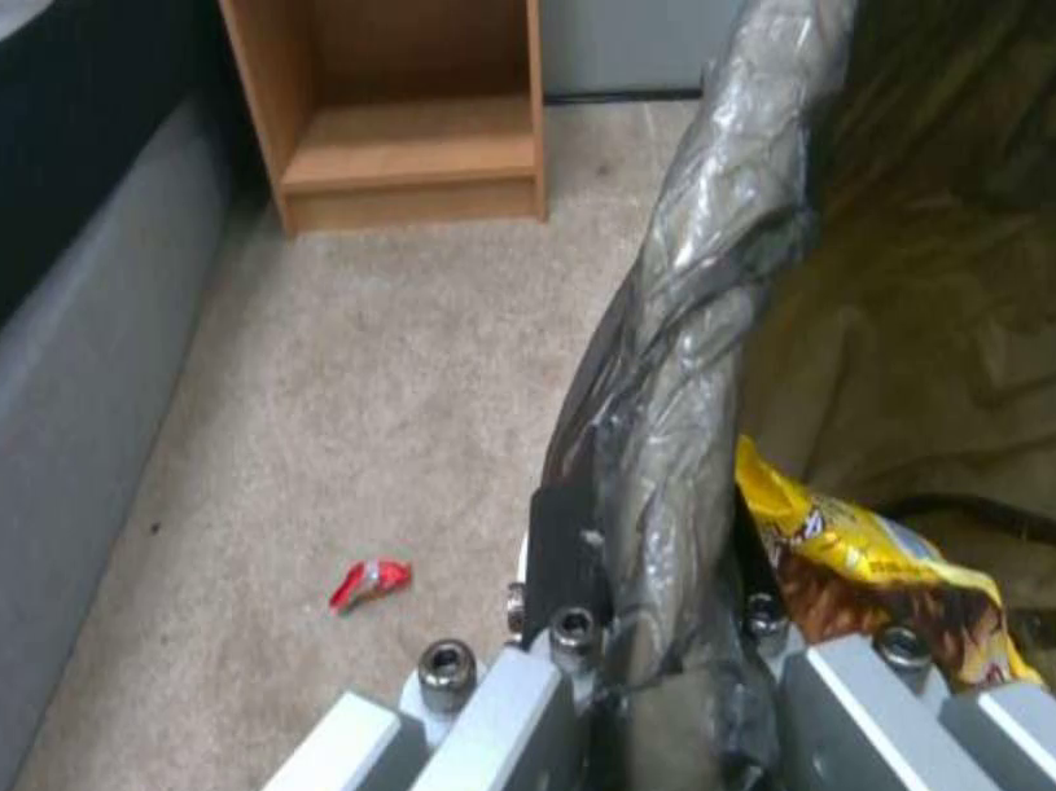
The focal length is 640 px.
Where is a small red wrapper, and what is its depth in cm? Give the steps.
Location: (369, 583)
Edges: (331, 594), (408, 563)
Size in pixels = √((408 − 331)² + (594 − 563)²) = 83 px
True size ≈ 7.4 cm
Distance from the camera = focal length × true size / size in pixels = 640 × 7.4 / 83 = 57.1 cm
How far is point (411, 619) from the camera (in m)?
0.589
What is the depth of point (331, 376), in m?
0.778
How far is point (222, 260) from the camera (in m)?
0.921
